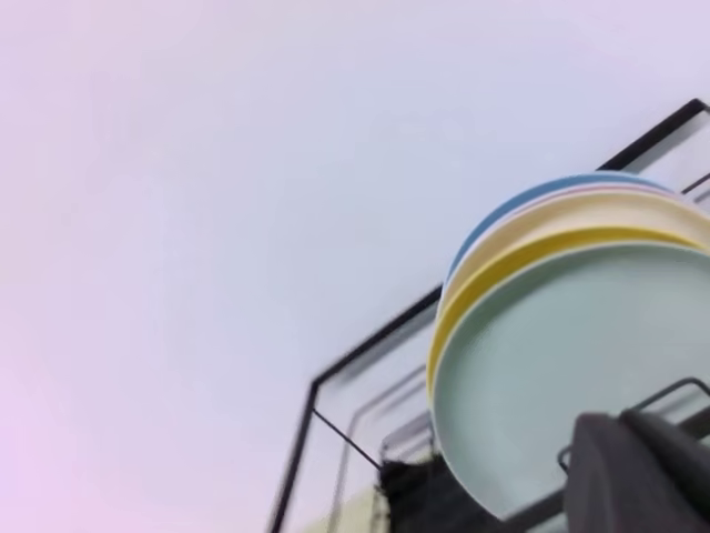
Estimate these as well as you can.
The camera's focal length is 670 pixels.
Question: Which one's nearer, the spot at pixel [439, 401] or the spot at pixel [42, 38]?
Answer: That would be the spot at pixel [439, 401].

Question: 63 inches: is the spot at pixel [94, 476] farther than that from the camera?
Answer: nope

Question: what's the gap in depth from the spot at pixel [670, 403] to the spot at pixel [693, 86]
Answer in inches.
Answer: My estimate is 5.3 inches.

